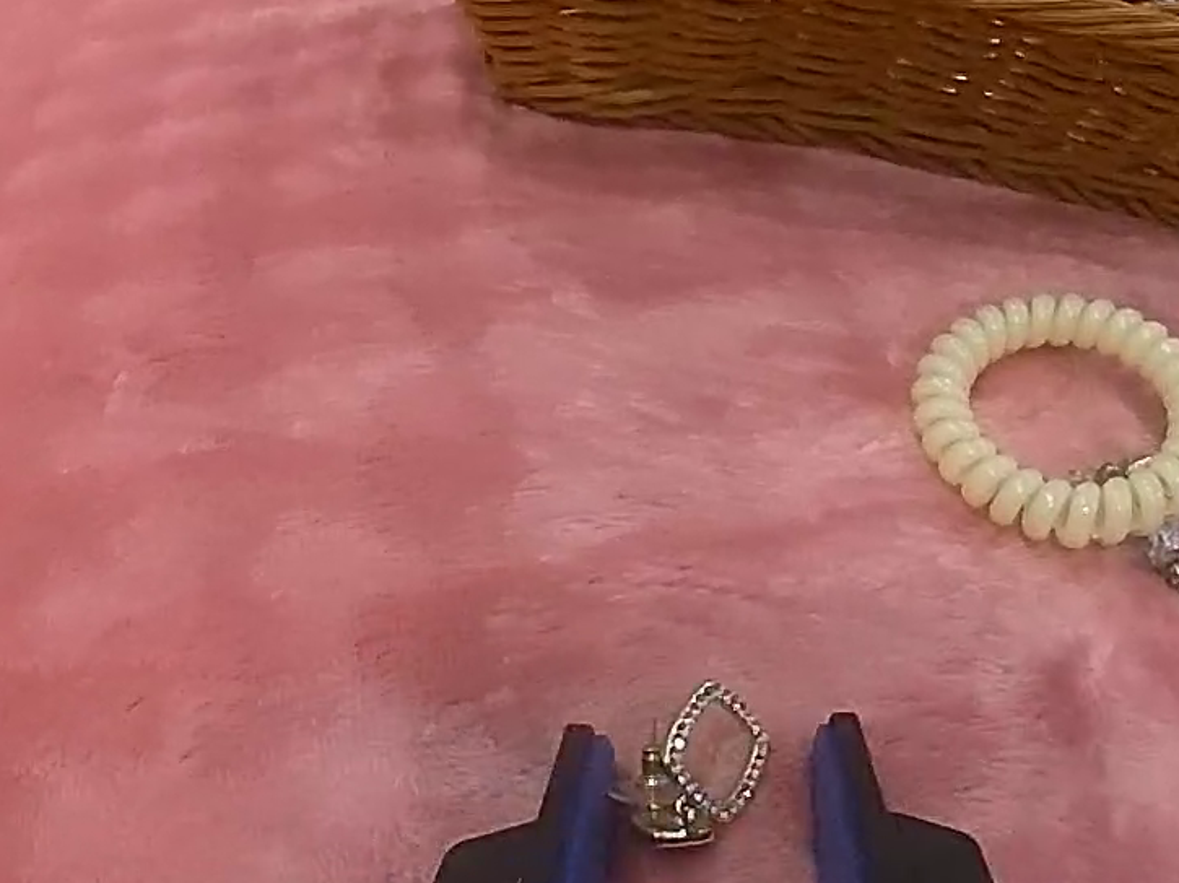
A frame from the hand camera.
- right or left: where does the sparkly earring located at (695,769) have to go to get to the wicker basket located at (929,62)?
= right
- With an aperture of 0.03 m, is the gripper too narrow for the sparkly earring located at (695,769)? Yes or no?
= No.
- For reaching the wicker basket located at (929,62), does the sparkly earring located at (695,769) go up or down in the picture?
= up
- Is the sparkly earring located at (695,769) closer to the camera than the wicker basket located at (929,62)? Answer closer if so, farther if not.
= closer
